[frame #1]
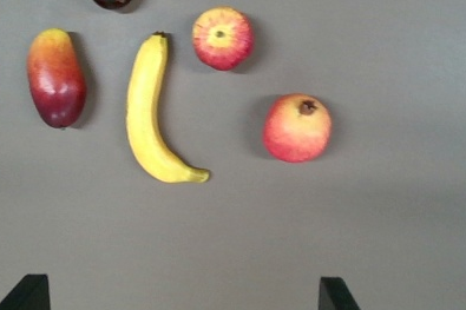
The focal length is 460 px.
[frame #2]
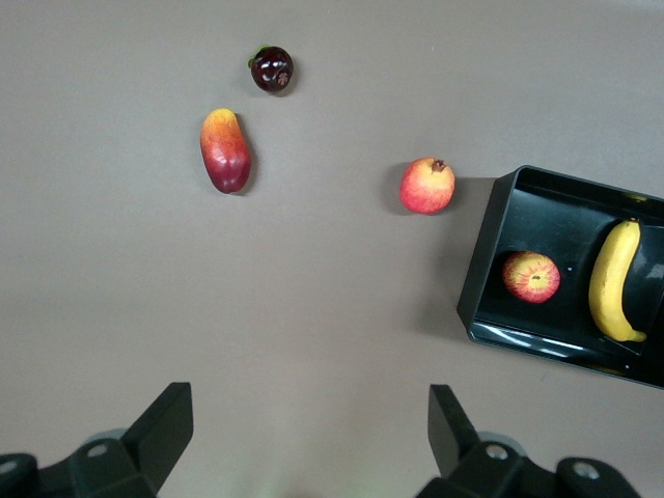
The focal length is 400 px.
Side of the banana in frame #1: left.
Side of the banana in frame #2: right.
